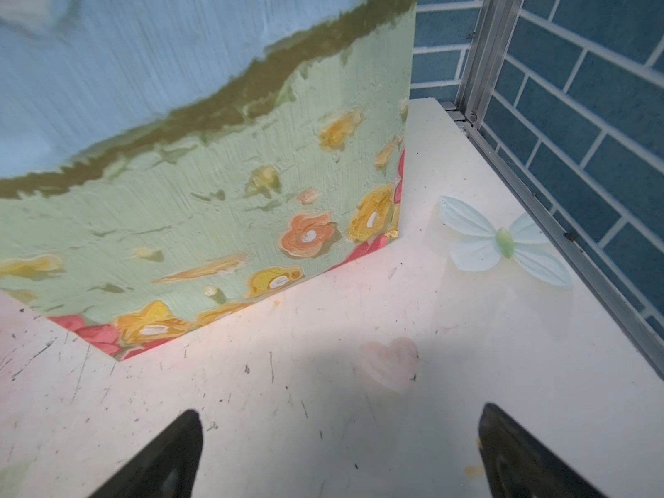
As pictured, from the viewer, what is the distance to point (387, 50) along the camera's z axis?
0.121 metres

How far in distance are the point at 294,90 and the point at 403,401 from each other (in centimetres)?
15.8

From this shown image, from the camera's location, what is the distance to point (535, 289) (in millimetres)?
206

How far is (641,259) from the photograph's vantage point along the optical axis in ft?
0.772

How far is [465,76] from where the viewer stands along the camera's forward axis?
40.5 cm

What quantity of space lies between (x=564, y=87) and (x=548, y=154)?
0.062 m

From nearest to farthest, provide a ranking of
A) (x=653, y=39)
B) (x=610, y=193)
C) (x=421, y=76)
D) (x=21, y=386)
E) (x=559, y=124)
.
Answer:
1. (x=21, y=386)
2. (x=653, y=39)
3. (x=610, y=193)
4. (x=559, y=124)
5. (x=421, y=76)

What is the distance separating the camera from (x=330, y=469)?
14.0 cm

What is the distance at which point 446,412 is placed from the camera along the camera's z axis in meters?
0.156

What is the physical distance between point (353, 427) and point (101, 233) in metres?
0.148

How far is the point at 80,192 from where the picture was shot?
98 mm

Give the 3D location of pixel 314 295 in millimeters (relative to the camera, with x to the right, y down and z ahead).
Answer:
(-12, 33, 206)

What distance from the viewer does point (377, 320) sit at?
193 millimetres

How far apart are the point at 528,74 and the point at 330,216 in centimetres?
33.1

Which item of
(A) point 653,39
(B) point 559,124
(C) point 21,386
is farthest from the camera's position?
(B) point 559,124

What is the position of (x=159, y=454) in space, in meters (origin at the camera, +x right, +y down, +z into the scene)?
(-0.044, 0.049, 0.069)

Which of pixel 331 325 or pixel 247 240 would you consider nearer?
pixel 247 240

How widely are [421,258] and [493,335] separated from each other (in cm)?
7.2

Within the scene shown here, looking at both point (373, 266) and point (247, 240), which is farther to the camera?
point (373, 266)

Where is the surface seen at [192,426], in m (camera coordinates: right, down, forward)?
(-0.042, 0.050, 0.083)

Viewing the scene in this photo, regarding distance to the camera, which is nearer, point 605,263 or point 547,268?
point 547,268

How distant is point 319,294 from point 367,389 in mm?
70

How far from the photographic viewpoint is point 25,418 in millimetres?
158
